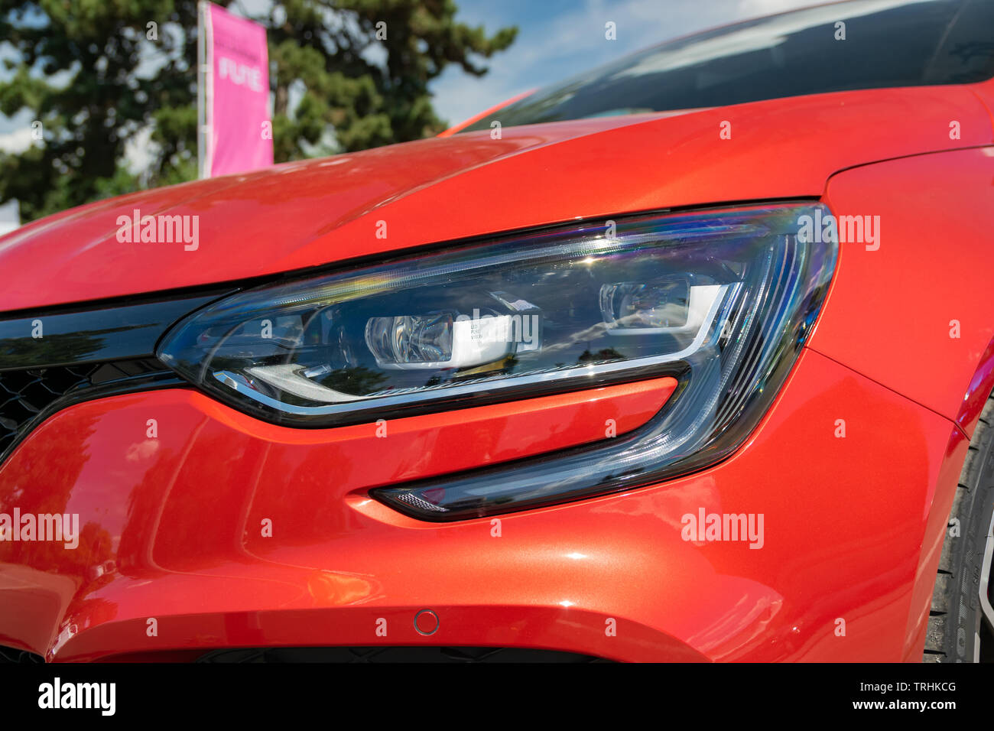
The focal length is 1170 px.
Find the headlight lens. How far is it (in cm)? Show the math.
Position in the image: (531, 338)
Edge pixels: (173, 368), (819, 303)
Size in the image = sqrt((819 - 173)^2 + (368 - 303)^2) = 649 px
Actual size ≈ 58.0 cm
Distance = focal length * actual size / size in the image = 1170 * 58.0 / 649 = 104.6 cm
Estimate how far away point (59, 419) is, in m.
1.070
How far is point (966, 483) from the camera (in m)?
1.106
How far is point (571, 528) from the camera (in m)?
0.995
